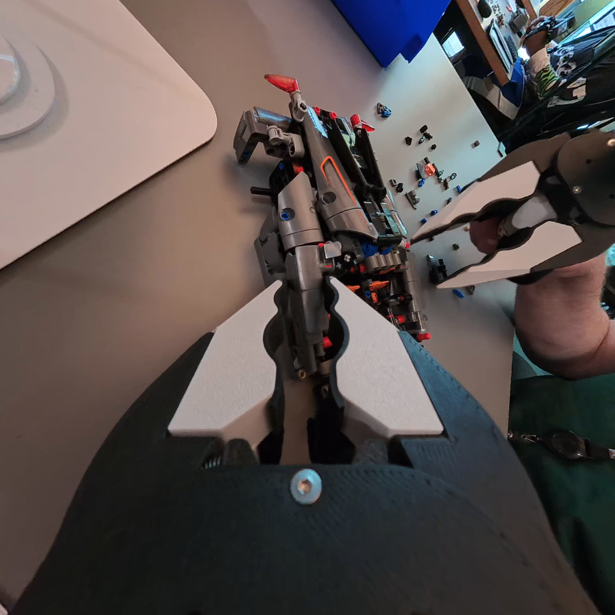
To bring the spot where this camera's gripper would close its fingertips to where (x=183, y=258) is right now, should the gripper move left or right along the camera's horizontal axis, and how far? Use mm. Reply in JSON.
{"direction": "left", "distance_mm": 75}

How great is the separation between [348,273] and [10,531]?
18.9 cm

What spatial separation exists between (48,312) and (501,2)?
2.373m

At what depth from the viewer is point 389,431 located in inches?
2.46

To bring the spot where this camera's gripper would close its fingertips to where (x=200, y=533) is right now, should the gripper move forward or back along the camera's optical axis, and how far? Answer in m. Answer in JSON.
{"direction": "back", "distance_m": 0.108}

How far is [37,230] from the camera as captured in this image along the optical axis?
0.120 meters

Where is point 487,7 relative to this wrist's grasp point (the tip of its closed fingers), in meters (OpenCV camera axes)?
(0.786, -1.294, 0.974)

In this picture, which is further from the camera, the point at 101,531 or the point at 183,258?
the point at 183,258

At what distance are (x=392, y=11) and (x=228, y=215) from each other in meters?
0.349

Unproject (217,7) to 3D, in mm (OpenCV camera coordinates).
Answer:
(-75, -252, 216)

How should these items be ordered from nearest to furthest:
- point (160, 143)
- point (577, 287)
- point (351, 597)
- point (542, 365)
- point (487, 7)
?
point (351, 597), point (160, 143), point (577, 287), point (542, 365), point (487, 7)

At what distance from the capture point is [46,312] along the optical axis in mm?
118

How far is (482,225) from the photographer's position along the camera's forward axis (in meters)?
0.261

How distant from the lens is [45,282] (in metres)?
0.120

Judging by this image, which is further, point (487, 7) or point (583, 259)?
point (487, 7)

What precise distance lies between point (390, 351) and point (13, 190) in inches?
7.09

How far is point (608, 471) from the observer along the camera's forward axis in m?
0.261

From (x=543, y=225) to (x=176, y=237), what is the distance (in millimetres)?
259

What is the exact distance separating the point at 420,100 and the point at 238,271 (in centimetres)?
43.2

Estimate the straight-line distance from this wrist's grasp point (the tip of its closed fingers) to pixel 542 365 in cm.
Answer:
44.9

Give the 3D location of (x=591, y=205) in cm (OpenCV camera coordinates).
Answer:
(20.6, -7.4, 18.7)

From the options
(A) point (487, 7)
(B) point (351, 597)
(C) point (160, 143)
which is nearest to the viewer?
(B) point (351, 597)

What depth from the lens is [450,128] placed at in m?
0.440

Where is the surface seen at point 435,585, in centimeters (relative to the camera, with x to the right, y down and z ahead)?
(1.9, 4.1, 3.8)

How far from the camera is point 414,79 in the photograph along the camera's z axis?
0.405 meters

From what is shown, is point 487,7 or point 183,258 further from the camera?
point 487,7

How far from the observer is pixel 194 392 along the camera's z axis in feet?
0.236
